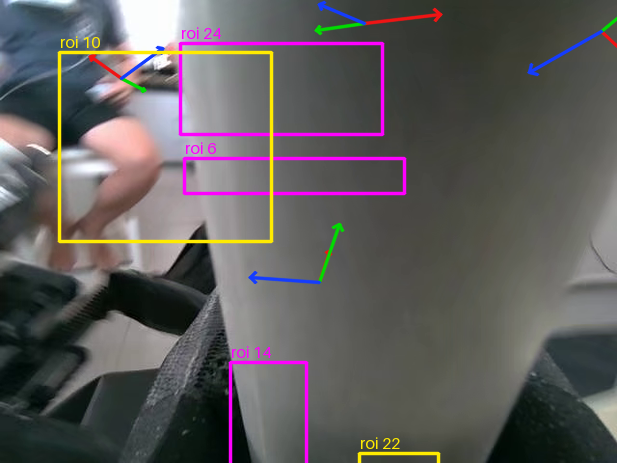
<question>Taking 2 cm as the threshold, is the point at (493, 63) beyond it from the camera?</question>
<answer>yep</answer>
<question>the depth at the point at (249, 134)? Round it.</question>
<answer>5 cm</answer>
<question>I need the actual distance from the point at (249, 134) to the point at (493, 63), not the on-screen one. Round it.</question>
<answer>3 cm</answer>
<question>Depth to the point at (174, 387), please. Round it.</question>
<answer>6 cm</answer>
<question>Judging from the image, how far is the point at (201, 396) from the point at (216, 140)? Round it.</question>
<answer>4 cm</answer>
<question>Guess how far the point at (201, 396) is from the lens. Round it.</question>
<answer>6 cm</answer>
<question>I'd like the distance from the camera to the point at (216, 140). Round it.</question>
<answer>5 cm</answer>
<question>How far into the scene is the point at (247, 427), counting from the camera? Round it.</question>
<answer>6 cm</answer>
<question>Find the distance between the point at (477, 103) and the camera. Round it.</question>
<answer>4 cm</answer>
